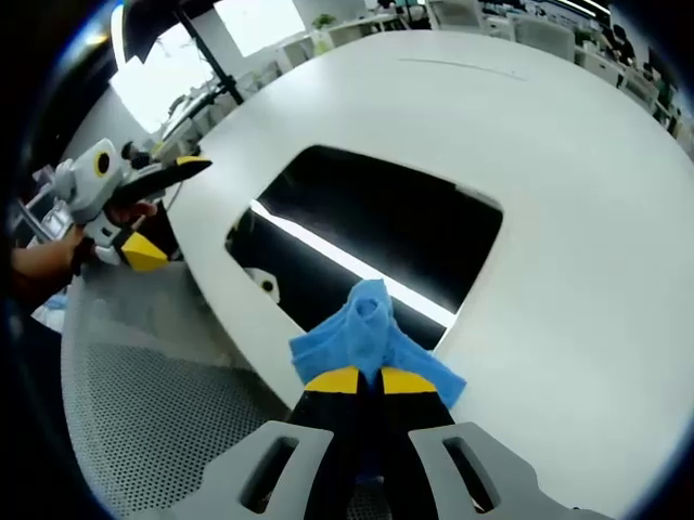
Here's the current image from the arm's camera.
Does this frame include the blue cloth? Answer yes or no.
Answer:
yes
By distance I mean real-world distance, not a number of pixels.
Give me the direct distance from the spot at (309,115) to the spot at (361,217). Tell me briefly.
Answer:
My estimate is 25.5 cm.
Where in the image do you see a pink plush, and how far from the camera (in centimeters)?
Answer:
There isn't a pink plush in this view.
